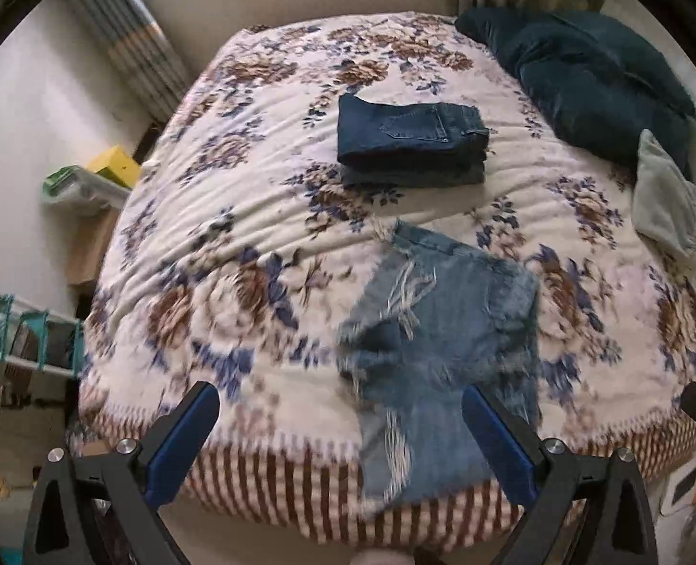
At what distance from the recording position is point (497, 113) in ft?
2.06

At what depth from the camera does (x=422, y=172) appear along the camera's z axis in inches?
20.93

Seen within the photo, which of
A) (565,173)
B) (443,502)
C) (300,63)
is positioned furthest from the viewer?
(300,63)

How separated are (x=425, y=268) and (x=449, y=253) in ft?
0.18

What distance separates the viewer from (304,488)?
1.270ft

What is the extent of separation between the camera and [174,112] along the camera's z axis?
5.104ft

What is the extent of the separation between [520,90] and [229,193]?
0.90m

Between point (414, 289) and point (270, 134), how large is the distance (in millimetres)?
534

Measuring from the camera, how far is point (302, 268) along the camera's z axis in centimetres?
52.8

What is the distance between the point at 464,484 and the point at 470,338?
237mm

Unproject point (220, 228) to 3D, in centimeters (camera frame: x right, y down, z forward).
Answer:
(-27.2, -11.9, 58.3)

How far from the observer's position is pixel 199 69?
1397mm

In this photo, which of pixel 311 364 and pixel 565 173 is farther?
pixel 565 173

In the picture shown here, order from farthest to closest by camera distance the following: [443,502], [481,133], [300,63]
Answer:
1. [300,63]
2. [481,133]
3. [443,502]

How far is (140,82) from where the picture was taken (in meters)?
1.23

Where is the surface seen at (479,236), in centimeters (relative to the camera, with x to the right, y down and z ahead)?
(24.7, -8.8, 51.4)

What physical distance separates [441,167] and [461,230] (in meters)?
0.13

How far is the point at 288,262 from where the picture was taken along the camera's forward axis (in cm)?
53.6

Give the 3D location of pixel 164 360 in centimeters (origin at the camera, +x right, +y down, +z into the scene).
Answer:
(-37.6, 15.7, 50.5)

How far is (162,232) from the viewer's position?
617 millimetres

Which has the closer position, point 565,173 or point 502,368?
point 502,368

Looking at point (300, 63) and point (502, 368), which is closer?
point (502, 368)

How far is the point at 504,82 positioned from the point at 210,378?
1123 mm
